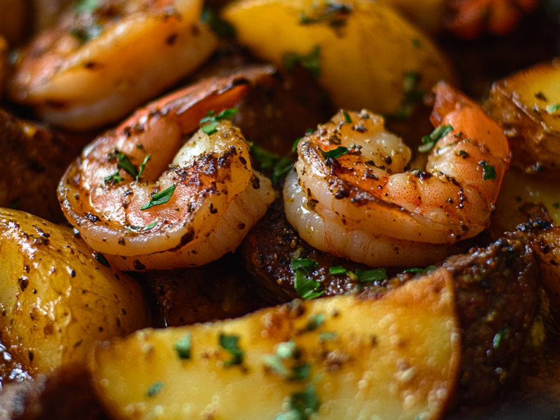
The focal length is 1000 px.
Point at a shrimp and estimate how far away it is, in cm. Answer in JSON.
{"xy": [393, 195], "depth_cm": 18.6}
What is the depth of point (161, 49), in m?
0.23
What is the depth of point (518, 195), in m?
0.21
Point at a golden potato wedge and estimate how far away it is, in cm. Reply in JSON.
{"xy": [342, 45], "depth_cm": 23.8}
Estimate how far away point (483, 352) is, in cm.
17.8
